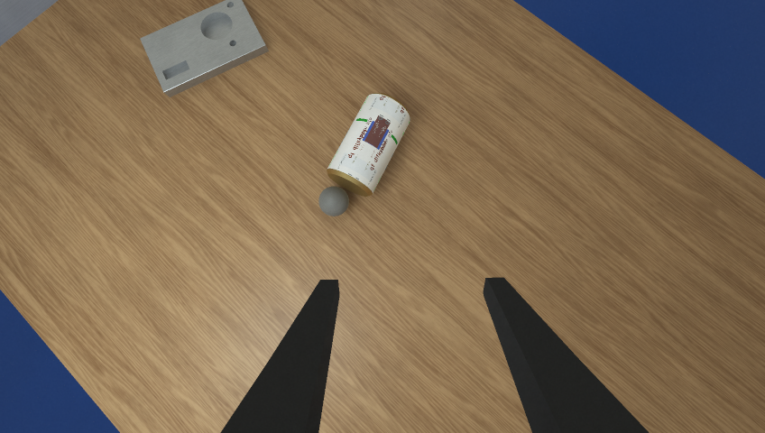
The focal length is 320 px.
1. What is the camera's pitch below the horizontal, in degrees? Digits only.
79
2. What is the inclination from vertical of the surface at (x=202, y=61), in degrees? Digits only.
90
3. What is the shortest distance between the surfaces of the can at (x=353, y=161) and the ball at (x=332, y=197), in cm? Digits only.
0.5
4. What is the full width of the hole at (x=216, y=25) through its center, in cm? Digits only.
4.8
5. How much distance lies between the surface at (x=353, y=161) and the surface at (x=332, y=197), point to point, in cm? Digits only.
5.4
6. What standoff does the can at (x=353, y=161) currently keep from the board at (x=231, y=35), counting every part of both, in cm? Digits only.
18.5
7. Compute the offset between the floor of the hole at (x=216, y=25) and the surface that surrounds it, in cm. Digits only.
1.2
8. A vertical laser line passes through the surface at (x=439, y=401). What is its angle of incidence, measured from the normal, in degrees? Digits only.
0
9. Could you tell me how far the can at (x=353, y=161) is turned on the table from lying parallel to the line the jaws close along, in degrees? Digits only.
63
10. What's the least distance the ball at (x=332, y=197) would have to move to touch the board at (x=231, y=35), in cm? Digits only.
24.5
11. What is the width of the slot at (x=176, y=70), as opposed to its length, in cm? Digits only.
1.6
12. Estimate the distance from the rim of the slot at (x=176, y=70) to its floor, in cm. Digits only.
0.8
